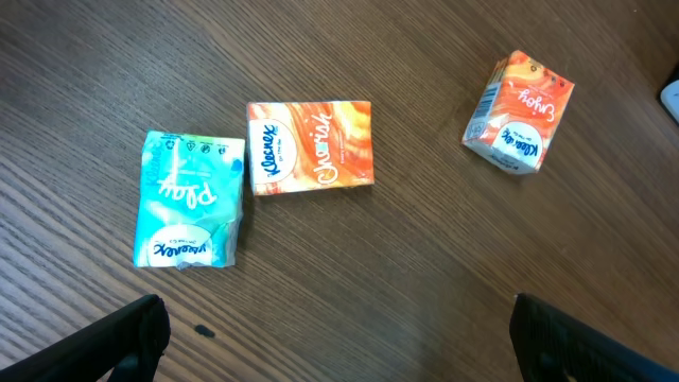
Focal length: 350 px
A hand sweeping in sideways from the right side of the frame would come level with which one first, the orange pack at 512,125 or the teal pack at 192,163? the orange pack
If I nudge the teal pack at 192,163 closer to the orange pack at 512,125, which way does it travel in the photo, right or left? right
